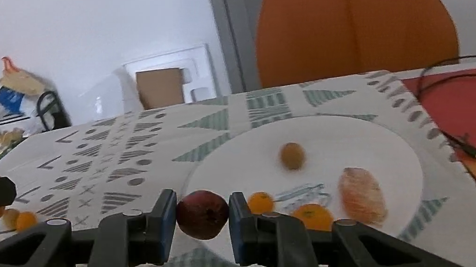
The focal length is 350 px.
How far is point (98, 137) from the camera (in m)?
0.553
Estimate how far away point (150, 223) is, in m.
0.100
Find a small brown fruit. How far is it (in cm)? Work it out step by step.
Location: (291, 156)
Edge pixels: (292, 142), (292, 171)
Size in pixels = 171 - 142 = 29 px
Real size ~ 2.9 cm
Distance = focal length * real size / size in pixels = 350 * 2.9 / 29 = 35.0 cm
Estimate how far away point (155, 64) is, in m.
1.821
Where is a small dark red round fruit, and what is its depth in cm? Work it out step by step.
Location: (202, 214)
Edge pixels: (190, 236), (212, 192)
Size in pixels = sqrt((212 - 190)**2 + (236 - 192)**2) = 49 px
Real size ~ 1.9 cm
Distance = focal length * real size / size in pixels = 350 * 1.9 / 49 = 13.6 cm
